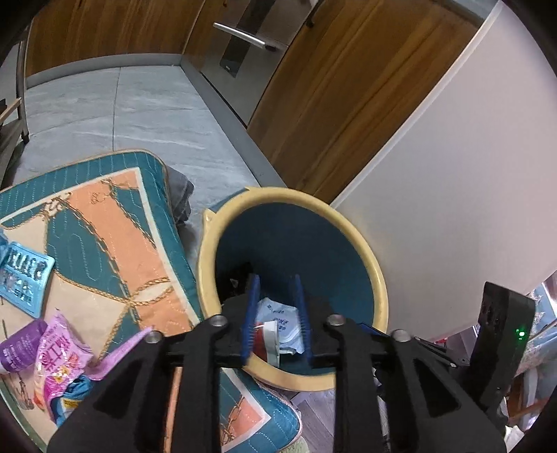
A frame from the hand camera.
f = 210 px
Give me the range from the camera to pixel <336, 331>. Use cm. Return JSON. Answer: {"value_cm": 7.2}
Let me check the distance from pixel <127, 209> to pixel <148, 65>. Use cm. Return JSON. Answer: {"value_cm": 145.8}
What's the straight distance from pixel <283, 324> over to pixel <132, 151> (cm)? Return JSON. Answer: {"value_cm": 37.9}
In the actual world, pixel <336, 331> is how far from pixel <288, 52> (cm)? Return JSON. Answer: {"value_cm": 64.5}
In terms of depth, which comes first from the camera: pixel <288, 52> or pixel <132, 151>? Return JSON. Answer: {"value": "pixel <132, 151>"}
What depth does the camera see pixel <148, 65> at (cm)? Return JSON. Answer: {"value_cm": 92.0}
Depth of pixel <233, 271> from the viewer (cm)? Return JSON. Answer: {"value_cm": 39.2}
Less than 90 cm from the camera: is that where pixel <283, 324> is? Return JSON. Answer: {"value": true}
